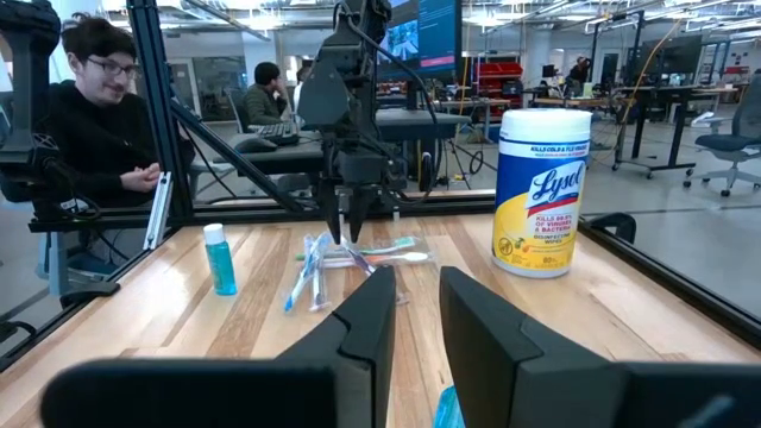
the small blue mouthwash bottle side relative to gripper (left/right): left
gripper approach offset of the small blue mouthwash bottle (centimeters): 33.4
